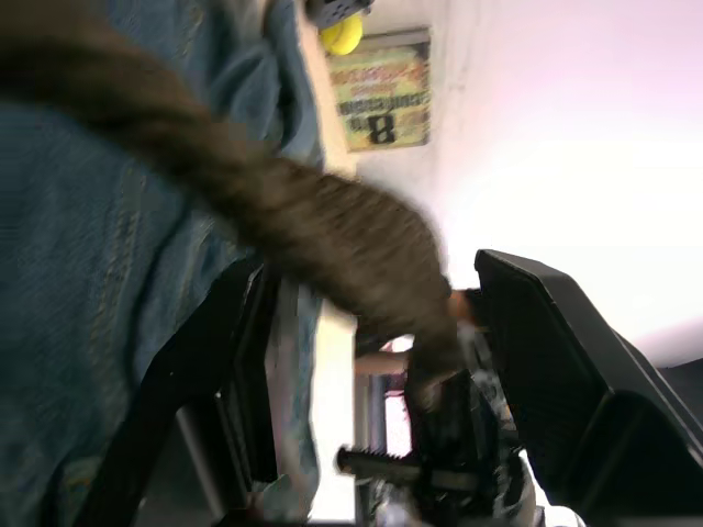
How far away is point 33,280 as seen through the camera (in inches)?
4.78

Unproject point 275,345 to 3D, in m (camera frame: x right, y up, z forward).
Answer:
(-0.012, -0.013, 0.068)

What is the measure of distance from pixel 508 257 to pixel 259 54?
0.744 ft

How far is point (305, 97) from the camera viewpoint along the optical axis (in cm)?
35.0

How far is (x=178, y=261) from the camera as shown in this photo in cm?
19.2

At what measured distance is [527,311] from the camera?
0.237 feet

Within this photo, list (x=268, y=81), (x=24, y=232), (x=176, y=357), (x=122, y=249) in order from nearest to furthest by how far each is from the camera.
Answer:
(x=176, y=357) → (x=24, y=232) → (x=122, y=249) → (x=268, y=81)

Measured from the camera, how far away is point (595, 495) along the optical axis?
61 millimetres

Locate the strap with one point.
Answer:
(275, 209)

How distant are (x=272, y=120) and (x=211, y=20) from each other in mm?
79

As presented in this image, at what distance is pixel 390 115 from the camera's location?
789 mm

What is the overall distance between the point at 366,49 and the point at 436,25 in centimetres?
11.3

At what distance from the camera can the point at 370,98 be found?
0.746m

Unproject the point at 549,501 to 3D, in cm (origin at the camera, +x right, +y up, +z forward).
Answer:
(3.1, -3.8, 6.7)

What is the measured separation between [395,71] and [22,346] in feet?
2.289

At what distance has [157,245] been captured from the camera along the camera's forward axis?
18.0cm

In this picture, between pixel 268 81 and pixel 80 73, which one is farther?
pixel 268 81

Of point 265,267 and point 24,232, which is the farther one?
point 24,232
